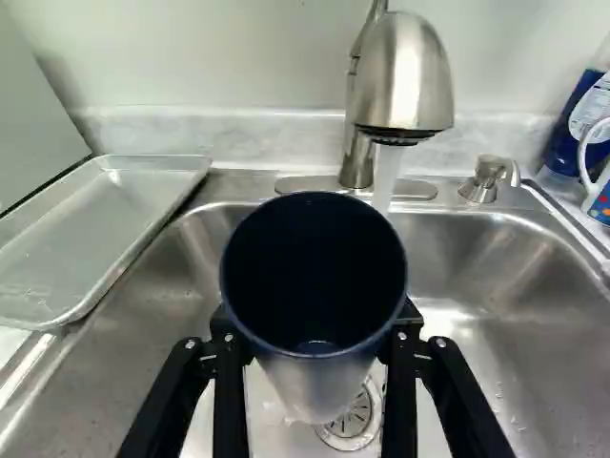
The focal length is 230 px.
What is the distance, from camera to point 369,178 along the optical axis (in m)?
0.318

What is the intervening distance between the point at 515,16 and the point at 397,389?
1.479 ft

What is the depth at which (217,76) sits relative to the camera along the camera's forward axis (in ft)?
1.145

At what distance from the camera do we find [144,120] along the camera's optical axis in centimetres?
37.9

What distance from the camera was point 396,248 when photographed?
0.111 m

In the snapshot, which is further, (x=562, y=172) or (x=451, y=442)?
(x=562, y=172)

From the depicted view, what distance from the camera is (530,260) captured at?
284mm

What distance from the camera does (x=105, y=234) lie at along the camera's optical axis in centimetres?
27.7

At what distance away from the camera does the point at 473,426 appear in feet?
0.262

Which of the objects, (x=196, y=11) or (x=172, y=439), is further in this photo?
(x=196, y=11)

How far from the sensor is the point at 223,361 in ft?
0.356

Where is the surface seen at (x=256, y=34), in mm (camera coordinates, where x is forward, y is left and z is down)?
(311, 78, -286)

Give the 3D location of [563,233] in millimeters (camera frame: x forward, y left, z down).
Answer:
(268, -311, -6)

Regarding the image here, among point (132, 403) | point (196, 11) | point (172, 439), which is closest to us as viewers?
point (172, 439)

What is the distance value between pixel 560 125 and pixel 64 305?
0.638m

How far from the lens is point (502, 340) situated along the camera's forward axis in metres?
0.325

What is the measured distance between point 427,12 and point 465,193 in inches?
9.51

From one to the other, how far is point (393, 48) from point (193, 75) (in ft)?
1.228

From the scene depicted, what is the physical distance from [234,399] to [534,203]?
424mm

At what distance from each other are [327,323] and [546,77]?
0.458 meters

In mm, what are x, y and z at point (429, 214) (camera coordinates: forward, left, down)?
(310, -162, -33)

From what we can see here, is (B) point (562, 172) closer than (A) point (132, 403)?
No

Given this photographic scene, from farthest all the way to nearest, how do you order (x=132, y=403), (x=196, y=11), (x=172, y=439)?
(x=196, y=11)
(x=132, y=403)
(x=172, y=439)
